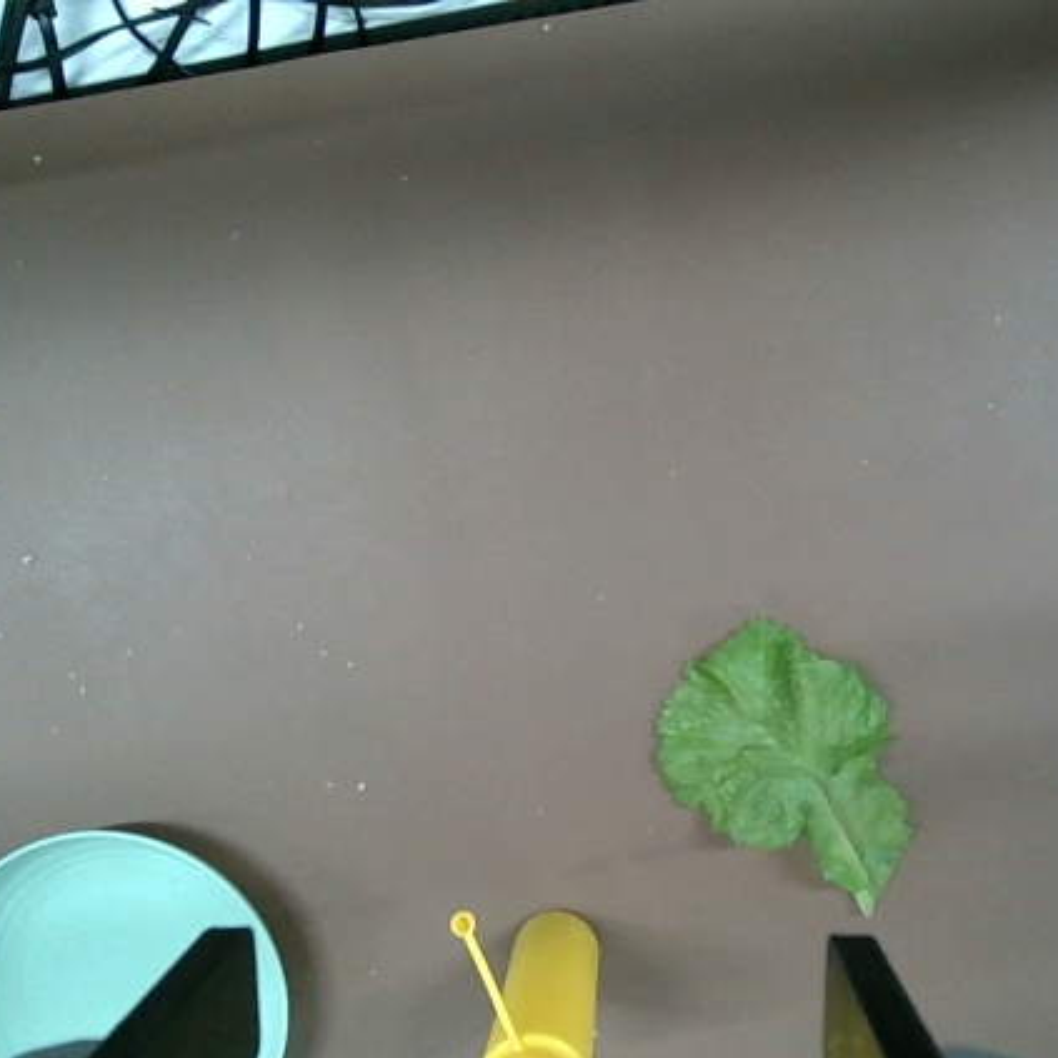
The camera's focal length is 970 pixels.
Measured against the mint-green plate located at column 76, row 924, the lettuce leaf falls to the right in the image.
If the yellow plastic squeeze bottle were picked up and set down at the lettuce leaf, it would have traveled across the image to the right.
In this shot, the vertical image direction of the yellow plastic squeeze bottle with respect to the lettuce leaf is down.
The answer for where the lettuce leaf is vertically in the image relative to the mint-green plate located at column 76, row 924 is up.
